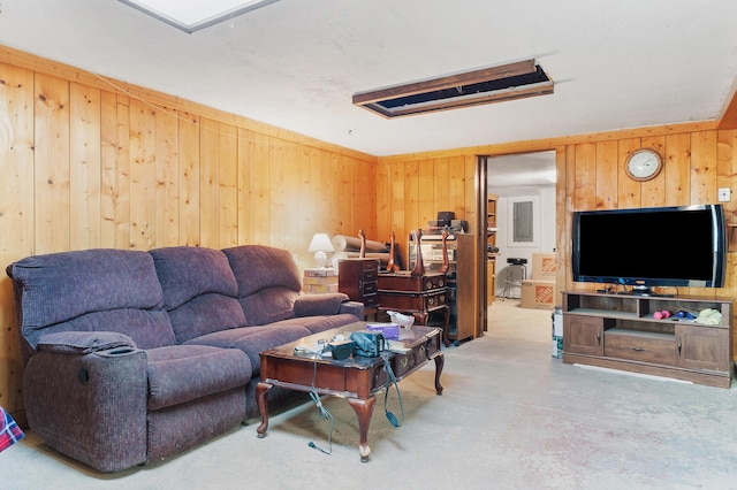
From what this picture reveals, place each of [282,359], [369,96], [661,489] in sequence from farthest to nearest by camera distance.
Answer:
[369,96]
[282,359]
[661,489]

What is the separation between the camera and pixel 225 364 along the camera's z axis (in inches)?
101

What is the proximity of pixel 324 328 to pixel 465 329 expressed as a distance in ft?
7.47

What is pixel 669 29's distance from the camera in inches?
96.3

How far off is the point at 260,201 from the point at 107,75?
1.62 metres

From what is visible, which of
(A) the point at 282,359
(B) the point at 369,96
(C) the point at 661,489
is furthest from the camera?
(B) the point at 369,96

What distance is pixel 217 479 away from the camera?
2.21 meters

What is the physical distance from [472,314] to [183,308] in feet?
10.9

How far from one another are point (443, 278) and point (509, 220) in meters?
4.81

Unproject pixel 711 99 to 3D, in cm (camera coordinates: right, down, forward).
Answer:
(262, -111, 364)

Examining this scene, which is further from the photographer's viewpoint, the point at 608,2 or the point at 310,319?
the point at 310,319

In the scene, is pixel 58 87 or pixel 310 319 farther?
pixel 310 319

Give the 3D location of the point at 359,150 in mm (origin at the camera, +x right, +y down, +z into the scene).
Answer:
(-103, -1137, 5703)

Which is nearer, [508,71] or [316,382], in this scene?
[316,382]

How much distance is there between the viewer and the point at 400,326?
322 cm

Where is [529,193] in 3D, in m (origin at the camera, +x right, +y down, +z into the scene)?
(3.09, -0.99, 9.17)

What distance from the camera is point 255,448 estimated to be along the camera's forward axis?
2543mm

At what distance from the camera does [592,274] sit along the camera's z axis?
4.48 meters

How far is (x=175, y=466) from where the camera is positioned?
7.64 feet

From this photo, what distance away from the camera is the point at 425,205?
5.84 metres

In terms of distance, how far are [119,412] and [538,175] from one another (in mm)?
6717

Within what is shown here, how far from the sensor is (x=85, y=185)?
312 centimetres

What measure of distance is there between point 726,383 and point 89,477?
430 centimetres
